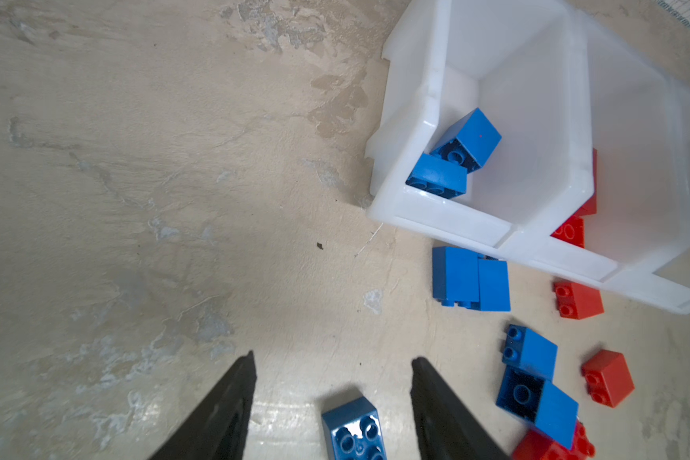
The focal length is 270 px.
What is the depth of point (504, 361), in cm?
22.0
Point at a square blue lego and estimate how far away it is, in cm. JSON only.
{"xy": [351, 421], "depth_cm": 15.7}
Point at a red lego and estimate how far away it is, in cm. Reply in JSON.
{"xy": [607, 375], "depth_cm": 23.9}
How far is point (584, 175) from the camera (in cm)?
17.0
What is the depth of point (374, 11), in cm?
24.2
